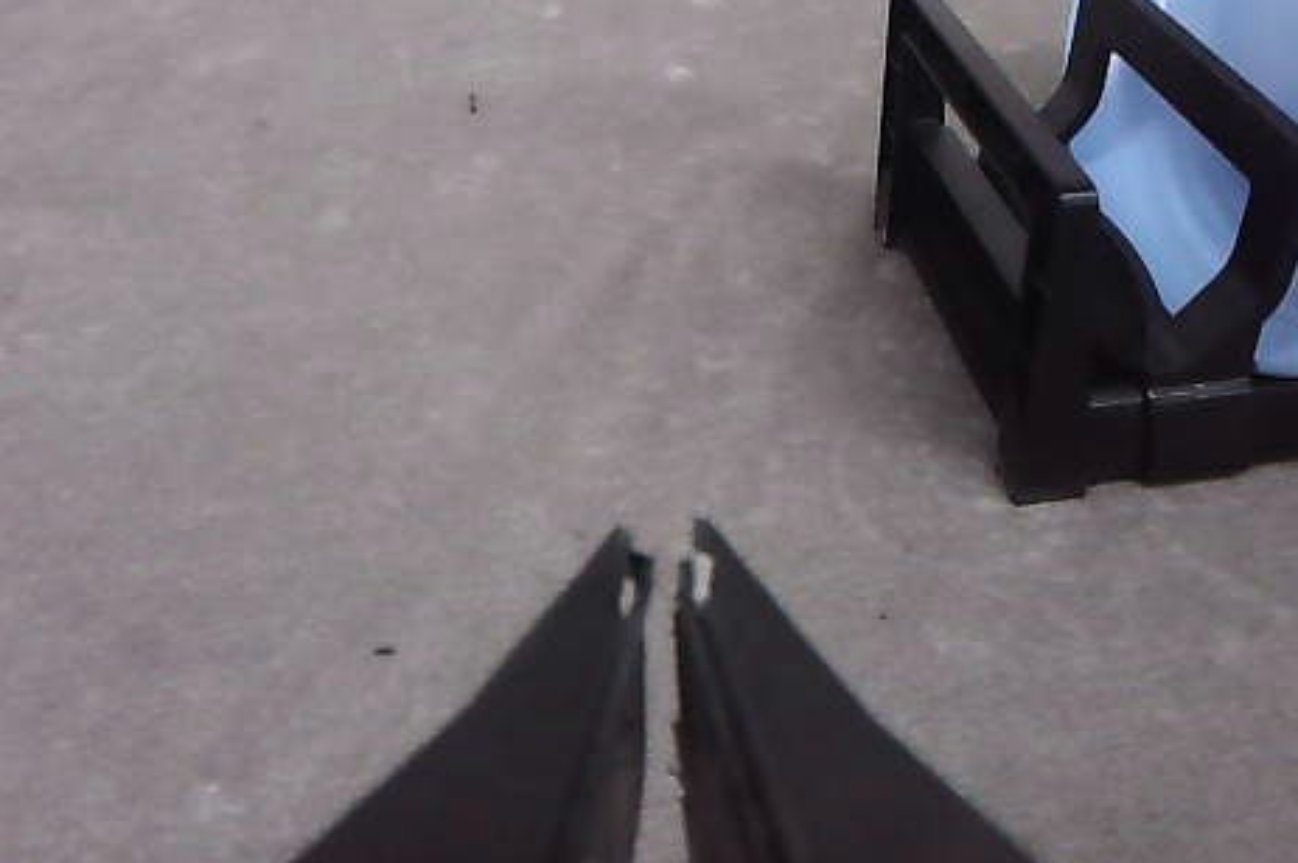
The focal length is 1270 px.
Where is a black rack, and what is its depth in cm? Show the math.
Location: (1108, 385)
Opposite edges: (1165, 12), (1225, 470)
Size in the image = sqrt((1225 - 1165)^2 + (470 - 12)^2) = 462 px
Real size: about 10.9 cm
Distance = focal length * real size / size in the image = 1270 * 10.9 / 462 = 30.0 cm
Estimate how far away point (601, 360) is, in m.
0.336
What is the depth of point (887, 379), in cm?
32.4
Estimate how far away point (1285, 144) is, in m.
0.261
